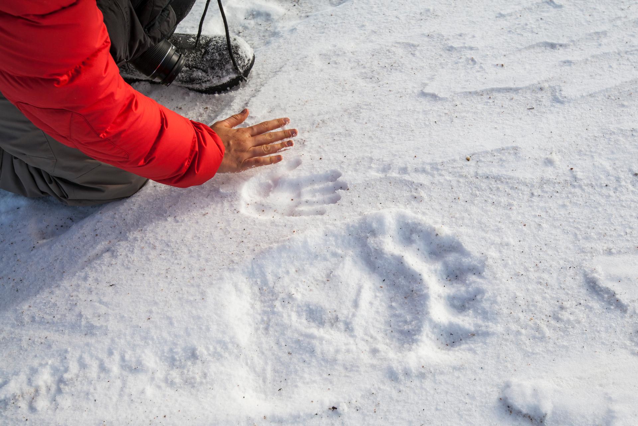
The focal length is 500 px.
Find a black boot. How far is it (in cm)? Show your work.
Position in the image: (195, 64)
Endpoints: (120, 68), (254, 59)
Size in pixels = sqrt((254 - 120)^2 + (68 - 59)^2) = 134 px
Real size: about 29.0 cm
Depth = focal length * real size / size in pixels = 500 * 29.0 / 134 = 108.2 cm
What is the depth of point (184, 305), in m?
0.818
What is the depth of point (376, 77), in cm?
104.8
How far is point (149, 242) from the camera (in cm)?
88.0
